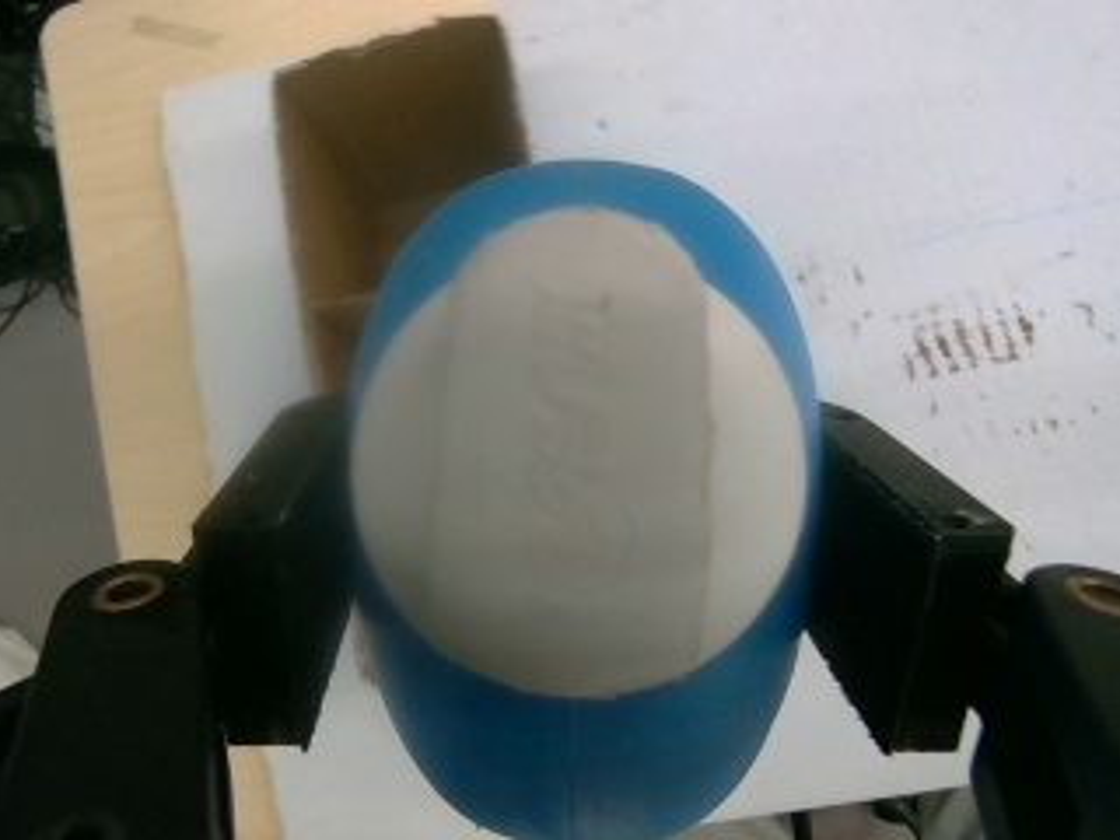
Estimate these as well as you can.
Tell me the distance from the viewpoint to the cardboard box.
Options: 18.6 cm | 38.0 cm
38.0 cm
